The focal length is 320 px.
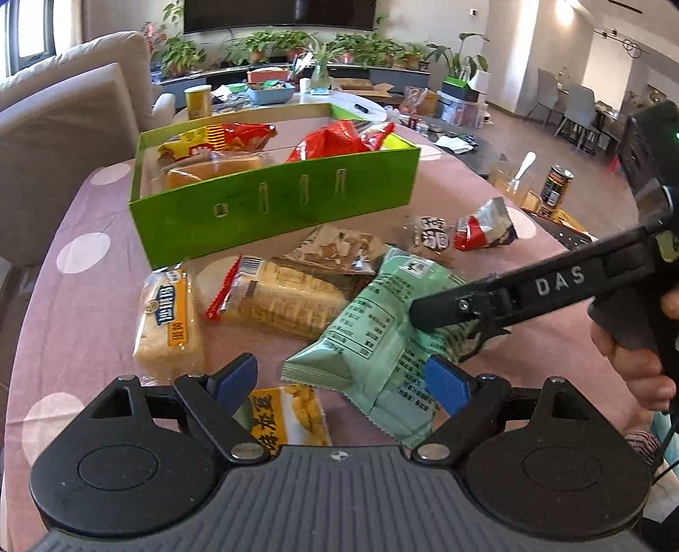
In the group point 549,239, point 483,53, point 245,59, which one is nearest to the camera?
point 549,239

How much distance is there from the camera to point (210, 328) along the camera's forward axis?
0.205 m

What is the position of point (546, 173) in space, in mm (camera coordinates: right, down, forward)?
(1751, -947, 2159)

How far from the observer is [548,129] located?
3406 mm

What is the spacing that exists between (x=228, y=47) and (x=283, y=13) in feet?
1.676

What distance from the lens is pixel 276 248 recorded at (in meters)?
0.269

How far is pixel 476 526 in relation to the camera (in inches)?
1.51

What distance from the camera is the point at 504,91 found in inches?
127.70

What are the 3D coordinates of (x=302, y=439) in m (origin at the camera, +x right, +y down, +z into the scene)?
(-0.018, 0.075, 0.142)

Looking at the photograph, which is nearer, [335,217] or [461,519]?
[461,519]

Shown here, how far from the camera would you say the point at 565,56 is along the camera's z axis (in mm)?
2773

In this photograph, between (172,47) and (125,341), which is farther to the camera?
(172,47)

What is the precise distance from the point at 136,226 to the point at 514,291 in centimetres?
24.6

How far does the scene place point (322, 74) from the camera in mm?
1123

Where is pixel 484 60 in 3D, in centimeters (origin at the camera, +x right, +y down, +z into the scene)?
(151.0, -234.2, 244.3)

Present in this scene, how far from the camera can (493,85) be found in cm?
314.8

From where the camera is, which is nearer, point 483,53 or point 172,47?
point 172,47

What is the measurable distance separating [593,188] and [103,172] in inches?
134.88

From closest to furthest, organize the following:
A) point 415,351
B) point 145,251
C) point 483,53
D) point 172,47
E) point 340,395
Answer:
1. point 415,351
2. point 340,395
3. point 145,251
4. point 172,47
5. point 483,53

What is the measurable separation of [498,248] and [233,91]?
45.97 inches

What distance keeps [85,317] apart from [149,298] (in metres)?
0.089

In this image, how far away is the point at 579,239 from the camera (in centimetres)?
42.6

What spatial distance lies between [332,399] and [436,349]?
0.067 meters
